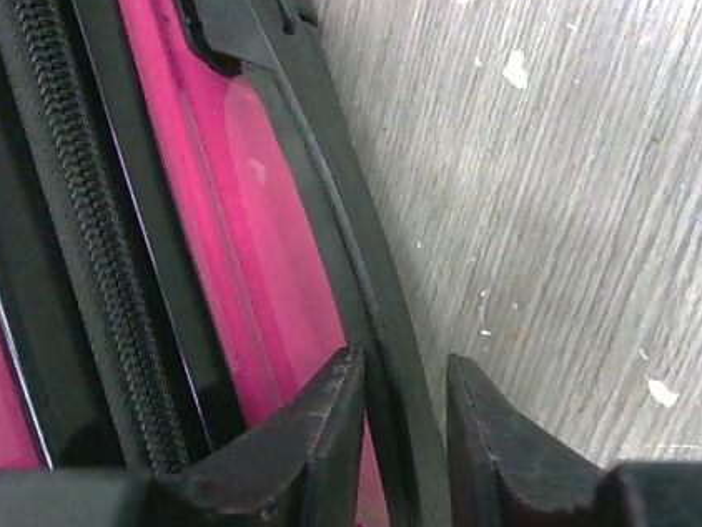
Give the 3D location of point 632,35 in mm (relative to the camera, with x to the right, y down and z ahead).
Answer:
(79, -64, 178)

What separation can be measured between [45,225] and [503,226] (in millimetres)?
129

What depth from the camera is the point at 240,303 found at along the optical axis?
163 mm

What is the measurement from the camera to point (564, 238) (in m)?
0.20

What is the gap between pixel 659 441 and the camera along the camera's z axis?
0.19 metres

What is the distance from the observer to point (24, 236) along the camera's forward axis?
128mm

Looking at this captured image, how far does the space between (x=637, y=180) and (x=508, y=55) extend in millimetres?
54

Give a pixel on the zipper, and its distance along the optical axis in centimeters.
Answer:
(45, 172), 13.2 centimeters

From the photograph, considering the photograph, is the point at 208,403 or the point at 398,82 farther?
the point at 398,82

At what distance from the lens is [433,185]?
0.701 feet

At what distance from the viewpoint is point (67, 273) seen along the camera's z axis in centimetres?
13.3

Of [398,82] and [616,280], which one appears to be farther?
[398,82]

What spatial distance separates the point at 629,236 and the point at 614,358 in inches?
1.48

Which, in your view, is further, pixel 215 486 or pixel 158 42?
pixel 158 42

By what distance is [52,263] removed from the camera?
131 millimetres

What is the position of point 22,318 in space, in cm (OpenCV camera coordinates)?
(-6.0, 1.0, 12.4)

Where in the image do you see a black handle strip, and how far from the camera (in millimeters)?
(378, 305), 156 millimeters

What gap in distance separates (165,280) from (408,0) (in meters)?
0.12

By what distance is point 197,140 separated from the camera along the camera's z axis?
161 mm
